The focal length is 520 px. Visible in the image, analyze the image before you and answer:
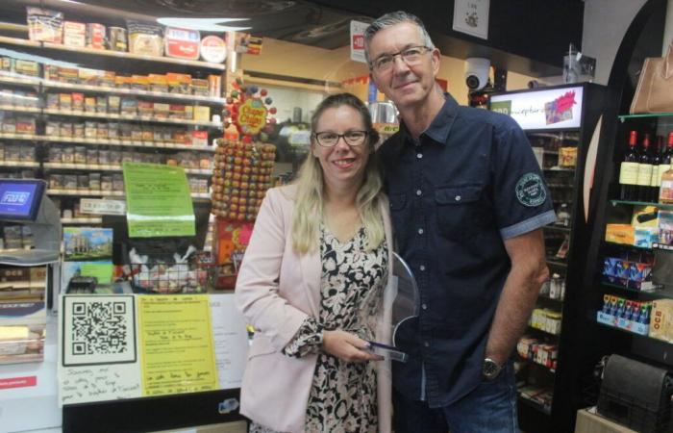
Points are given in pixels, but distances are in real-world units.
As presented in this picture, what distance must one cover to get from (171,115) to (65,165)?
76 cm

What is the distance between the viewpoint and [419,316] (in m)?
1.60

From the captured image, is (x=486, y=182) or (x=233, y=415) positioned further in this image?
(x=233, y=415)

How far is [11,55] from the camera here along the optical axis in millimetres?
3283

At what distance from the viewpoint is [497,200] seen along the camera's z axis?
1500 mm

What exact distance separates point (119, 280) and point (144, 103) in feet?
6.25

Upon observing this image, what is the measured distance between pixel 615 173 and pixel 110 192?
10.9 feet

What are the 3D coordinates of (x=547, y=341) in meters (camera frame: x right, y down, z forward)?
(1.68, 0.99, 4.12)

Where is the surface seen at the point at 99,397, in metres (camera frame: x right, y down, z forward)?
(-0.81, 0.62, 1.77)

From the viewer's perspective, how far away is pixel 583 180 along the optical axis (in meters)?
3.45

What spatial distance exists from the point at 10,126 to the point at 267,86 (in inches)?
71.3

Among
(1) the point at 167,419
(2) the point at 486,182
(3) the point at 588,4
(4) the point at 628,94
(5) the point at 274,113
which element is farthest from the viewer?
(3) the point at 588,4

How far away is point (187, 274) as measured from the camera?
7.06ft

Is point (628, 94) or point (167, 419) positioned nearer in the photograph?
point (167, 419)

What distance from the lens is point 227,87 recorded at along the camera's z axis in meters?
3.68

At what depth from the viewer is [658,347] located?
12.0 feet

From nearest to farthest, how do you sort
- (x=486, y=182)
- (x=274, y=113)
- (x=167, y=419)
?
(x=486, y=182) → (x=167, y=419) → (x=274, y=113)

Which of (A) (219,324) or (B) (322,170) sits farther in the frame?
(A) (219,324)

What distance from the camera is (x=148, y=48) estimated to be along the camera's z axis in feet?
11.8

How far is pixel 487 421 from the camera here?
1.58m

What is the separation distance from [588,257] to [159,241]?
2791 mm

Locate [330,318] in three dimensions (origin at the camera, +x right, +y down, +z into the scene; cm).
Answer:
(-2, 31, 158)

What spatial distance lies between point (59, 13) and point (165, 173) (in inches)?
78.2
